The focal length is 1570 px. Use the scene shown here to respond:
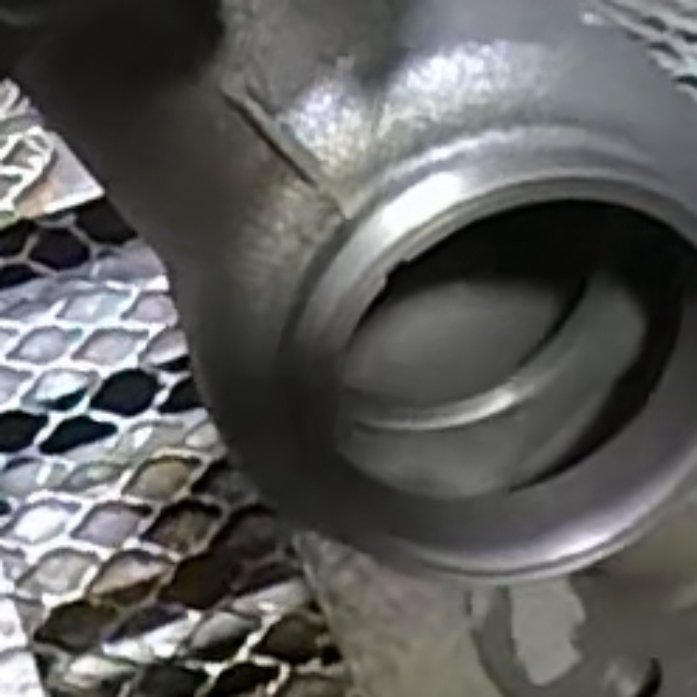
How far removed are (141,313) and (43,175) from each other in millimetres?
82

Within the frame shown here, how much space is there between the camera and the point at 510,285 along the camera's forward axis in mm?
472

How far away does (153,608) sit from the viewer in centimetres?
51.2

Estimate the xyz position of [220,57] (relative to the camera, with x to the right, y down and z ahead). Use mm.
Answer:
(-27, -60, 324)

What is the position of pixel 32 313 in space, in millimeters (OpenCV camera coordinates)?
(-117, -13, 573)

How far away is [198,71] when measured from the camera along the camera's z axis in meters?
0.327

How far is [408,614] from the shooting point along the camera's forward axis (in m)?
0.500

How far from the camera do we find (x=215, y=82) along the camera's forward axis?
1.072 ft

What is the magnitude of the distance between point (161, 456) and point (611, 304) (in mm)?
196

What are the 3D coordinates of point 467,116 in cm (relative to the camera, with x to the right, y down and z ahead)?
(2.5, -4.8, 32.9)

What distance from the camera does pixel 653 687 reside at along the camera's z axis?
0.428 metres

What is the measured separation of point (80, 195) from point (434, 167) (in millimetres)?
315

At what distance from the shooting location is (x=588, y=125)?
33.2 cm

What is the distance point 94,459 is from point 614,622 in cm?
19.7

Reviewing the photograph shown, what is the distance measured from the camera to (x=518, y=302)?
46.9cm

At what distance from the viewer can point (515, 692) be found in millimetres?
461
